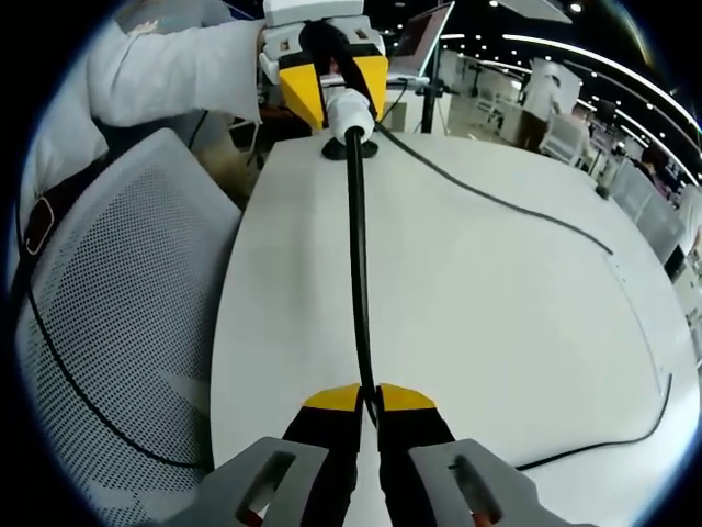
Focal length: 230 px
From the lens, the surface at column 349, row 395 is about 9.1 centimeters away.
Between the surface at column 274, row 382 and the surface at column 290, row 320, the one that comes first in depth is the surface at column 274, row 382.
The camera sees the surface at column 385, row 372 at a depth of 15.6 centimeters.
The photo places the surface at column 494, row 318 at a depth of 18.2 centimeters.
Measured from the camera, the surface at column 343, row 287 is 20.4 centimeters away.
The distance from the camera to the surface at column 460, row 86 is 349.9 centimeters.
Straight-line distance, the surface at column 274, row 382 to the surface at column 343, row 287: 9.9 centimeters.
